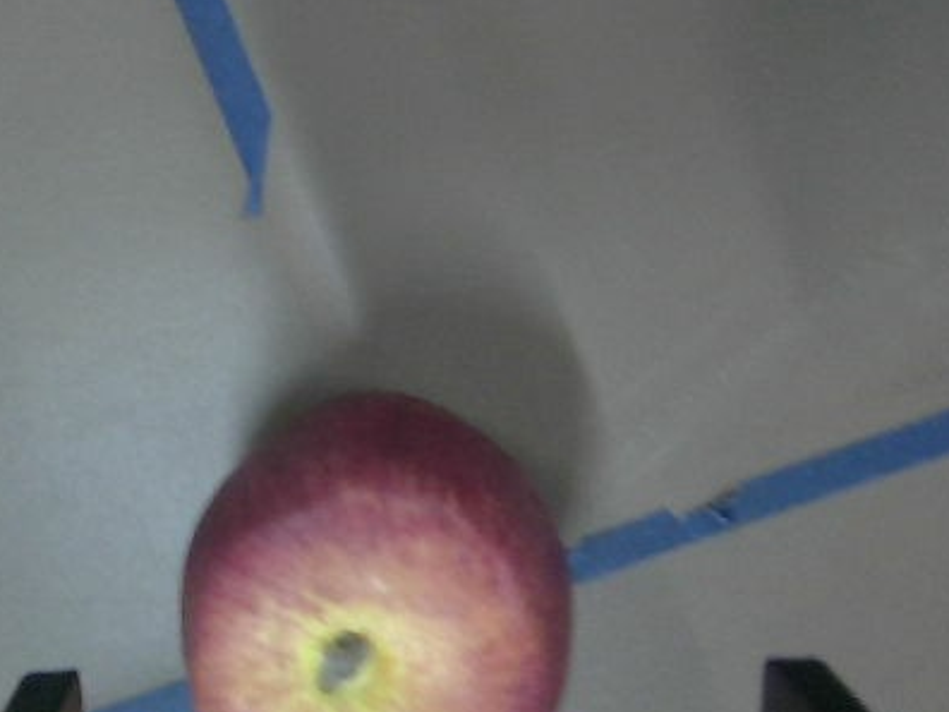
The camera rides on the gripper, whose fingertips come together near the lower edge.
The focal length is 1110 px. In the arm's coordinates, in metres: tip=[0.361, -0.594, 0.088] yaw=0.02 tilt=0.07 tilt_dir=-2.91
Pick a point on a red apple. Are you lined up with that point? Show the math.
Red apple: pixel (379, 612)
Spot straight below the gripper: (414, 609)
Gap right in the image ≈ -0.005 m
Gap up in the image ≈ -0.001 m
Image right, in the arm's axes = (cos(yaw), sin(yaw)) = (cos(0.02), sin(0.02)) = (1.000, 0.020)
Image up, in the arm's axes = (-sin(yaw), cos(yaw)) = (-0.020, 1.000)
Move = gap right × image right + gap up × image up = -0.005 × (1.000, 0.020) + (-0.001) × (-0.020, 1.000) = (-0.005, -0.001) m
Goal = tip + move = (0.361, -0.594) + (-0.005, -0.001) = (0.356, -0.595) m
Length of the move = √((-0.005)² + (-0.001)²) = 0.005 m
Lined up (within 0.02 m)? 0.005 < 0.02, so yes
